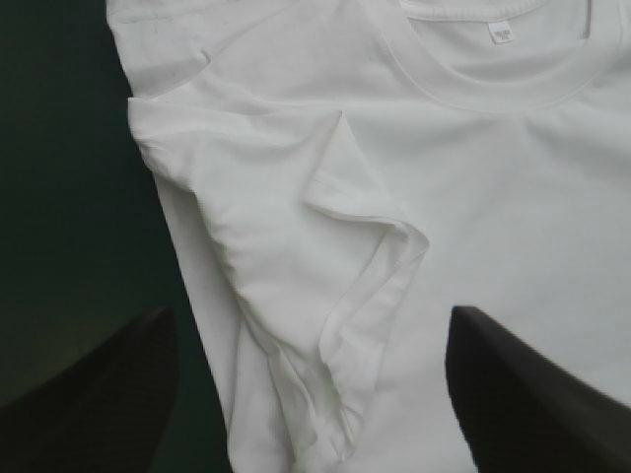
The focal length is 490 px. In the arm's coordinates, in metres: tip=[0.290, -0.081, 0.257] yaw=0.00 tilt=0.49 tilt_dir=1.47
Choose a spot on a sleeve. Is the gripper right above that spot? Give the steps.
Sleeve: at (322, 251)
Where the gripper would land: (298, 301)
Gap right in the picture ≈ 0.016 m
Gap up in the picture ≈ 0.031 m
Picture right, in the arm's axes = (cos(yaw), sin(yaw)) = (cos(0.00), sin(0.00)) = (1.000, 0.000)
Picture up, in the arm's axes = (-sin(yaw), cos(yaw)) = (0.000, 1.000)
Move = gap right × picture right + gap up × picture up = 0.016 × (1.000, 0.000) + 0.031 × (0.000, 1.000) = (0.016, 0.031) m
New position = tip + move = (0.290, -0.081) + (0.016, 0.031) = (0.306, -0.050) m
Length of the move = √(0.016² + 0.031²) = 0.035 m
Lined up (within 0.02 m)? 0.035 ≥ 0.02, so no
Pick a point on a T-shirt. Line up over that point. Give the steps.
T-shirt: at (390, 162)
Where the gripper would land: (298, 301)
Gap right in the picture ≈ 0.061 m
Gap up in the picture ≈ 0.087 m
Picture right, in the arm's axes = (cos(yaw), sin(yaw)) = (cos(0.00), sin(0.00)) = (1.000, 0.000)
Picture up, in the arm's axes = (-sin(yaw), cos(yaw)) = (0.000, 1.000)
Move = gap right × picture right + gap up × picture up = 0.061 × (1.000, 0.000) + 0.087 × (0.000, 1.000) = (0.061, 0.087) m
New position = tip + move = (0.290, -0.081) + (0.061, 0.087) = (0.351, 0.006) m
Length of the move = √(0.061² + 0.087²) = 0.106 m
Lined up before the move (within 0.02 m)? 0.106 ≥ 0.02, so no
